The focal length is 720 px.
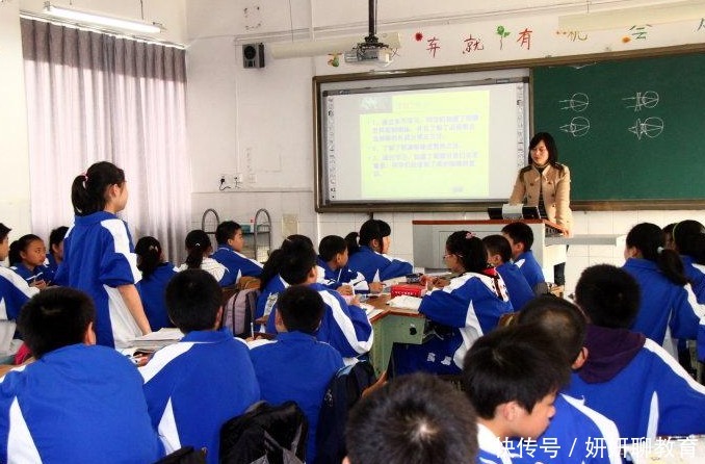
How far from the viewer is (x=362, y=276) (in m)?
4.55

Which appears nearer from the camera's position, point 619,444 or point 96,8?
point 619,444

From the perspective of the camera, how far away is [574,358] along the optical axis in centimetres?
196

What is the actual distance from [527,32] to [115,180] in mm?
4056

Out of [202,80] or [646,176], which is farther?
[202,80]

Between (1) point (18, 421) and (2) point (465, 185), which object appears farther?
(2) point (465, 185)

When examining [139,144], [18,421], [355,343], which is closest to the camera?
[18,421]

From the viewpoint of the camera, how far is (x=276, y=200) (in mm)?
6961

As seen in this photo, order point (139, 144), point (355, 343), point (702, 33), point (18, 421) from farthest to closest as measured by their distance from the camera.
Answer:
point (139, 144) → point (702, 33) → point (355, 343) → point (18, 421)

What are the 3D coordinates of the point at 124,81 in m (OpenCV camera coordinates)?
(-2.06, -1.35, 6.52)

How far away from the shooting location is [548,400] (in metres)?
1.48

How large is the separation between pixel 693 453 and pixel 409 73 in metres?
4.93

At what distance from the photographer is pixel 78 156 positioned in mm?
6109

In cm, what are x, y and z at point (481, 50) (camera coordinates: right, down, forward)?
(108, -151, 603)

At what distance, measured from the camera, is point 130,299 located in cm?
292

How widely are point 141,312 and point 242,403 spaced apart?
105cm

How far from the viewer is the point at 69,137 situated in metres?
6.04

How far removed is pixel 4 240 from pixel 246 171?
9.35 ft

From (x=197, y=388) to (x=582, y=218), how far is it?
176 inches

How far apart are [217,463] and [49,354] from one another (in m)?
0.54

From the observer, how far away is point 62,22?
233 inches

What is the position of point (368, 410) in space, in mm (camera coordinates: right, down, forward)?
(22, 248, 1005)

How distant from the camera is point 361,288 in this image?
436 centimetres
